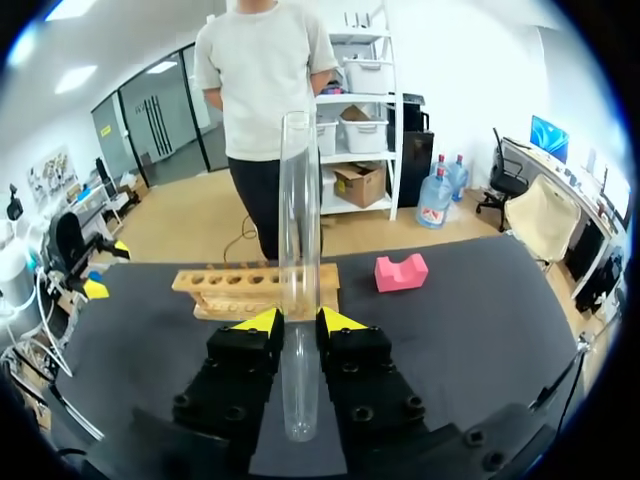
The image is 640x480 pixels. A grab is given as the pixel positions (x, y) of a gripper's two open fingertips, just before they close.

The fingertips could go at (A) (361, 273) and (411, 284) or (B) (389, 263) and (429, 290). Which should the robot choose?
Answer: B

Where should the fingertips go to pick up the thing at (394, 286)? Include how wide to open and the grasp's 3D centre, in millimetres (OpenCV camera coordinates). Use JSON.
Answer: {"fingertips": [[375, 260], [381, 299]], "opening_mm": 83, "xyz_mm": [118, 76, 329]}

